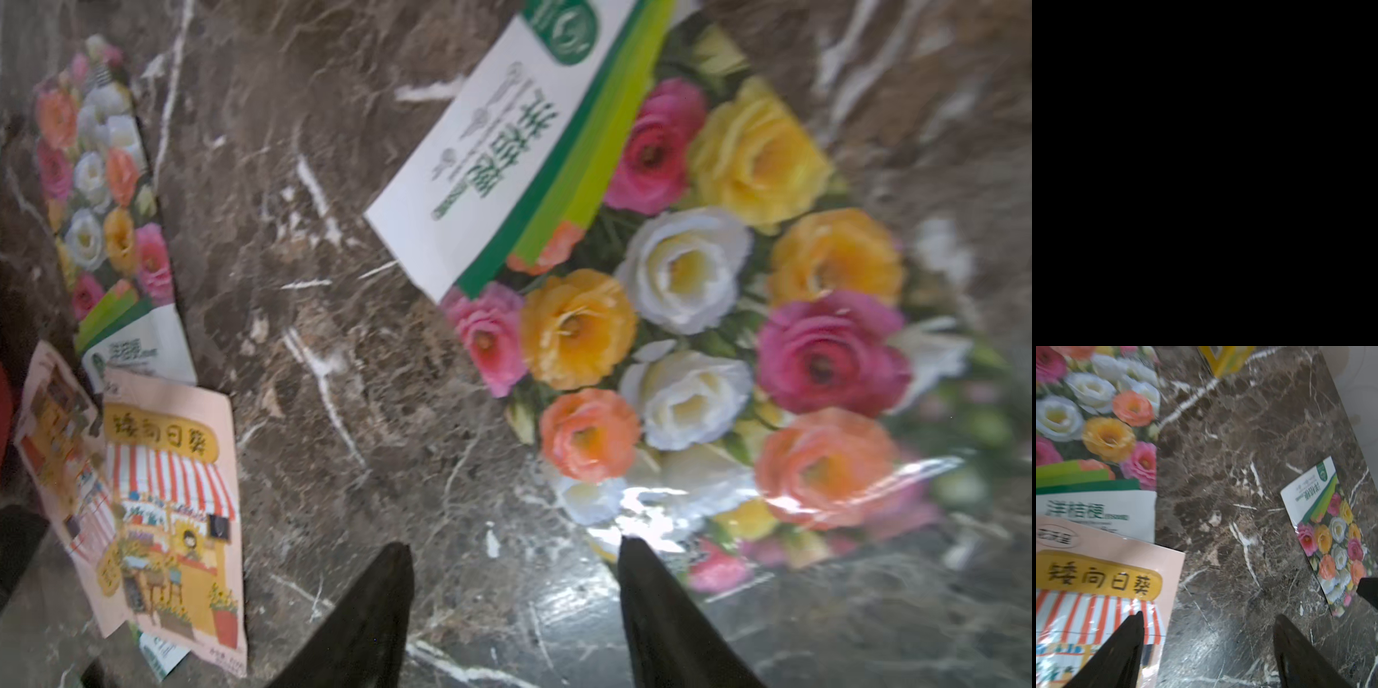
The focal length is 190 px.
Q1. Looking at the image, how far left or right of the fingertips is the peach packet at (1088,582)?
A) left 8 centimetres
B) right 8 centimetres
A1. A

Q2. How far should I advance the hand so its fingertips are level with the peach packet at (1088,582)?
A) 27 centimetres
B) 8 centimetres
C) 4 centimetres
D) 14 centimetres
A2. C

